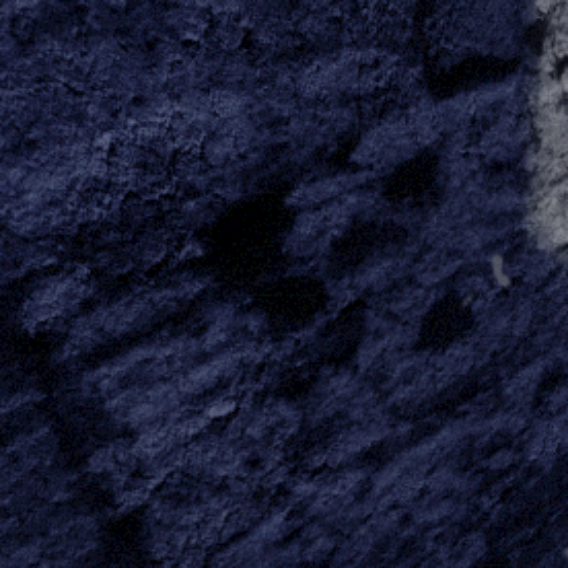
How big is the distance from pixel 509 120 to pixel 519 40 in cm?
20

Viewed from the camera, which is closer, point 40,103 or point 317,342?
point 40,103

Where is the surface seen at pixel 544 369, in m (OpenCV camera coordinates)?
(0.84, 0.28, 2.11)

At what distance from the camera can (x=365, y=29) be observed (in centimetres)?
152

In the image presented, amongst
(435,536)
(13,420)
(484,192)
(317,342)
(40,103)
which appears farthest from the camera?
(435,536)

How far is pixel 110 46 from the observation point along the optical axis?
4.09 feet

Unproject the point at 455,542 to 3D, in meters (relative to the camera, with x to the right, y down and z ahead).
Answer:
(0.55, 0.83, 2.07)

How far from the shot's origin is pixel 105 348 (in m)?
1.36

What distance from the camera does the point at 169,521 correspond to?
4.96 feet

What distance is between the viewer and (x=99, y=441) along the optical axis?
139cm

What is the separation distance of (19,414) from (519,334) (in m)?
1.44

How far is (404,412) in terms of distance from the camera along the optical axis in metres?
1.83

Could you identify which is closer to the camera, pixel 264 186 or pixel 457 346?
pixel 264 186

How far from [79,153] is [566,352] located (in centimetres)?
166

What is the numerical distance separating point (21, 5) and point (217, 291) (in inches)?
25.7

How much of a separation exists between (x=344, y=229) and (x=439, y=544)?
43.2 inches

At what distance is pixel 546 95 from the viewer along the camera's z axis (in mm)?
1859

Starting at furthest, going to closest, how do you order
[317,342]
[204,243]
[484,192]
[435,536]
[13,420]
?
[435,536] > [484,192] > [317,342] > [204,243] > [13,420]

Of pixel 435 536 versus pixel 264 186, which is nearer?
pixel 264 186

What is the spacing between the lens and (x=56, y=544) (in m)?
1.38

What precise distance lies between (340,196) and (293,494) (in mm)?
772

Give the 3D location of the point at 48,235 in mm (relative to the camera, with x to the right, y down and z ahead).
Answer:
(-446, -88, 1256)

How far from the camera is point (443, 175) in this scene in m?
1.73
